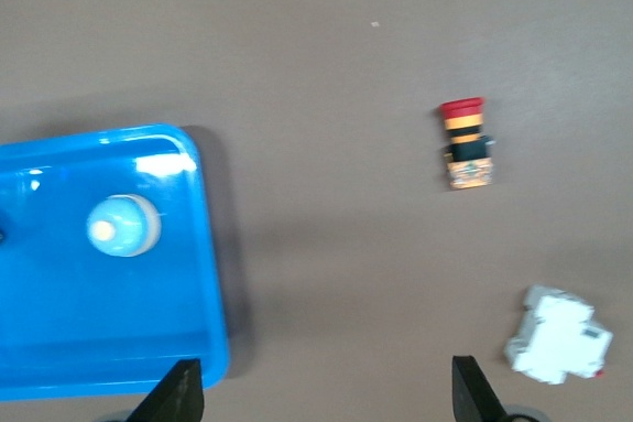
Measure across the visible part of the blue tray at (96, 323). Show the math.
True span ≈ 26.2 cm
Opposite edges: (92, 133), (115, 392)
Span in the image = √((115 - 92)² + (392 - 133)²) = 260 px
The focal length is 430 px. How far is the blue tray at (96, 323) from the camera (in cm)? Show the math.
Distance from the camera = focal length × true span / span in the image = 430 × 26.2 / 260 = 43.3 cm
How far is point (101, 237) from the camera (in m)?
0.397
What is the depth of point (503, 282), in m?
0.408
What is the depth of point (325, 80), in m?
0.403
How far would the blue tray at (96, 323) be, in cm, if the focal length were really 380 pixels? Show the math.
Distance from the camera = focal length × true span / span in the image = 380 × 26.2 / 260 = 38.3 cm
